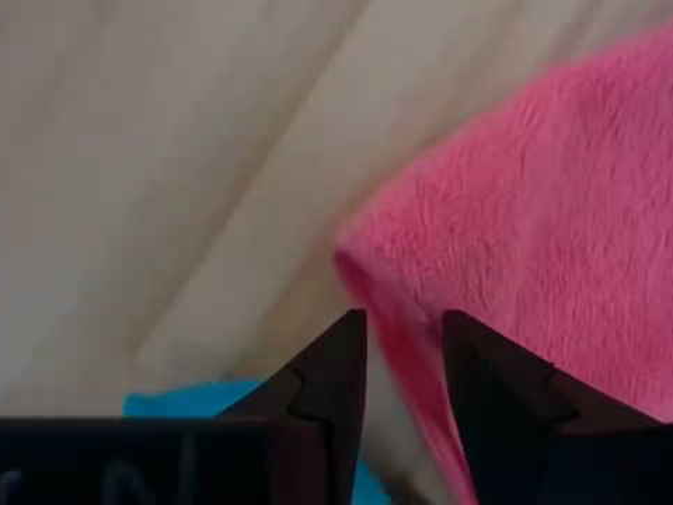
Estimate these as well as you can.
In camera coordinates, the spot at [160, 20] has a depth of 11.8 cm.
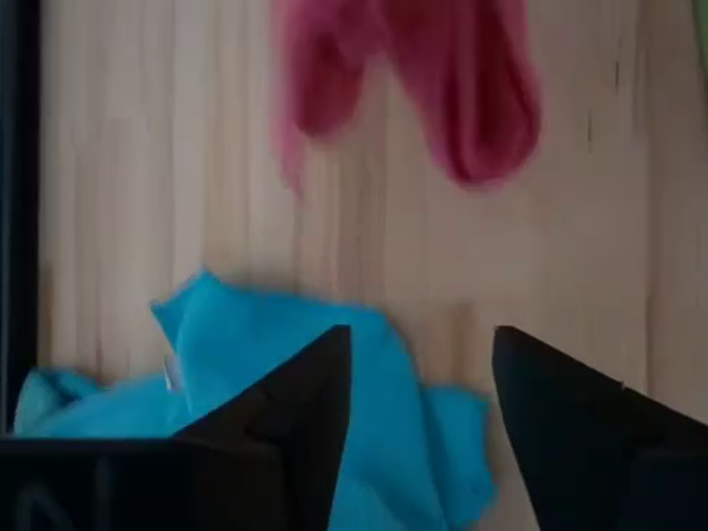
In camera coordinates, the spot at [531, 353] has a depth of 8.7 cm.
